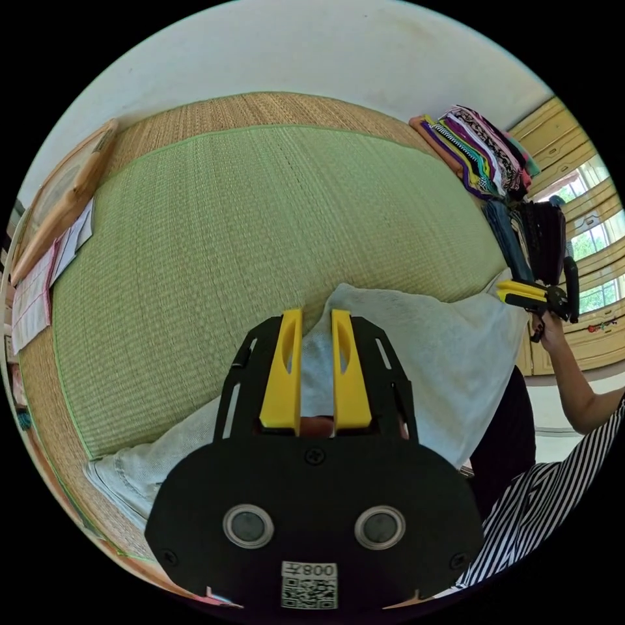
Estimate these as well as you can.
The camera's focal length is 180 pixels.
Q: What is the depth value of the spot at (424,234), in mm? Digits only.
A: 294
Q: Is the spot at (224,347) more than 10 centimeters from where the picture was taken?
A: yes
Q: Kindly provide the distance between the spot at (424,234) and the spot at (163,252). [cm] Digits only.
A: 42.3
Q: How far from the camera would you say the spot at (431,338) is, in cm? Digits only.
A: 22.1
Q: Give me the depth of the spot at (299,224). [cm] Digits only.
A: 22.2
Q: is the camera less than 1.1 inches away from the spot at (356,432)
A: no
